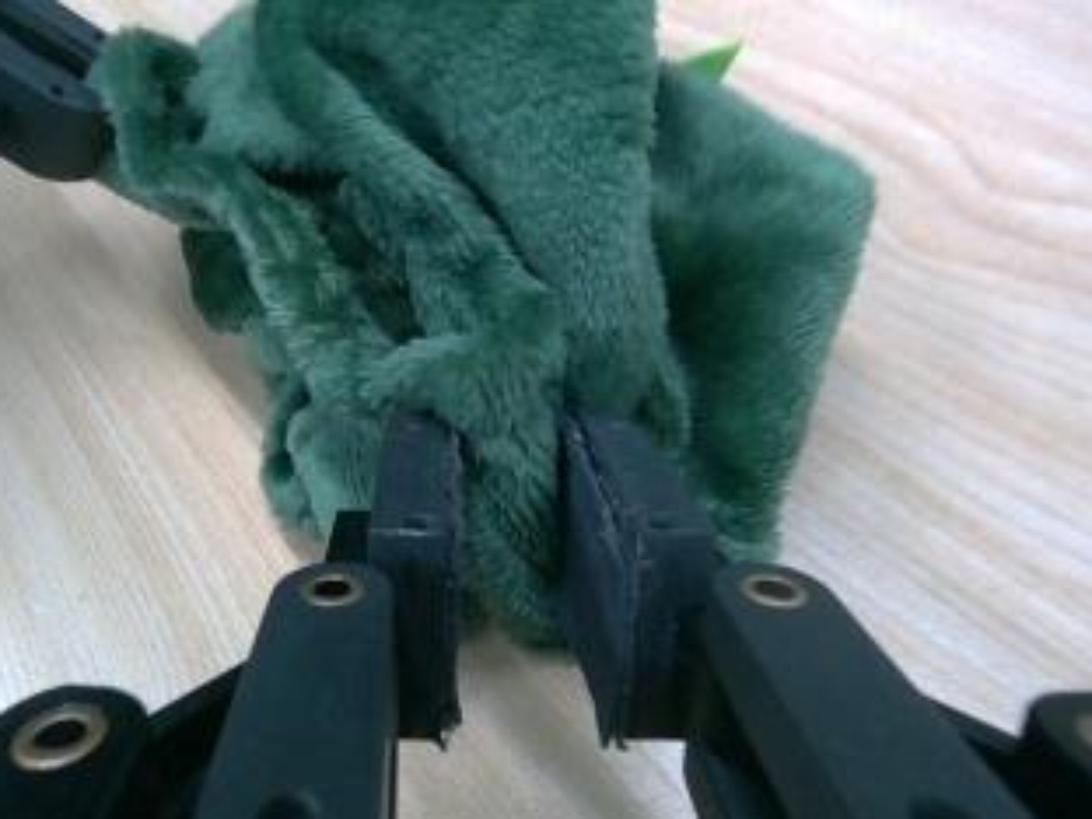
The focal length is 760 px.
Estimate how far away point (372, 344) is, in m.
0.10
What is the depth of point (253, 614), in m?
0.16
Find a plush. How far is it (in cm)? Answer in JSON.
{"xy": [516, 232], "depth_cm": 9.8}
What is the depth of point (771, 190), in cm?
11.9
